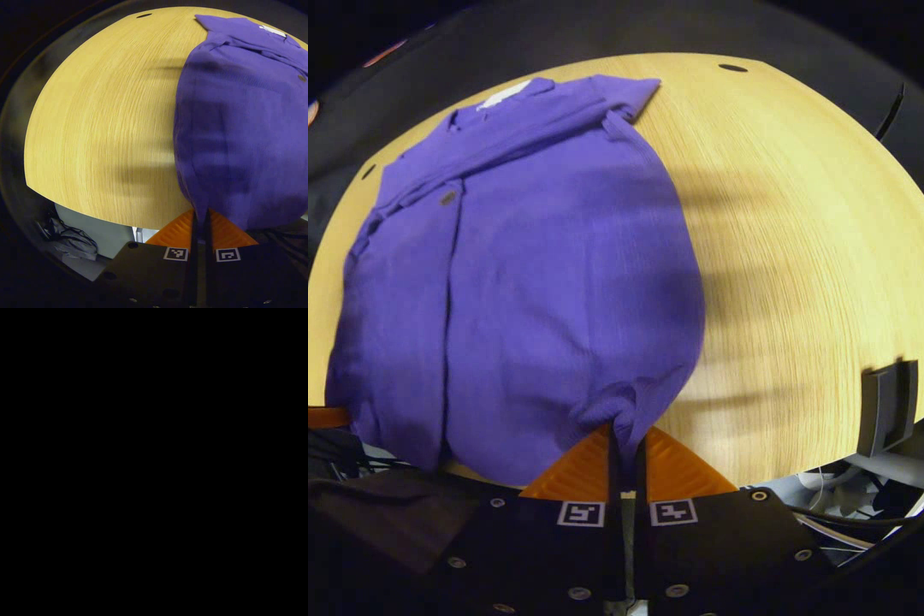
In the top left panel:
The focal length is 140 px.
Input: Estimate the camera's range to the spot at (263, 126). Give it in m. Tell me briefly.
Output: The range from the camera to the spot at (263, 126) is 0.138m.
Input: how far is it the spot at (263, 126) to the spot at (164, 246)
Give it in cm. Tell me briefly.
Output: Measured in 3D, the distance from the spot at (263, 126) to the spot at (164, 246) is 19.5cm.
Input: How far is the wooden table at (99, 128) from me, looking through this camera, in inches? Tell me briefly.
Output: From the viewpoint of this photo, the wooden table at (99, 128) is 7.8in away.
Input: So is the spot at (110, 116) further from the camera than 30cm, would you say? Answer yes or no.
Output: no
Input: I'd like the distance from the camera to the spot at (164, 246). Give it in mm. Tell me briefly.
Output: The distance between the lens and the spot at (164, 246) is 72mm.
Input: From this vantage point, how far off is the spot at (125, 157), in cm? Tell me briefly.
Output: The spot at (125, 157) has a depth from the camera of 18.5cm.
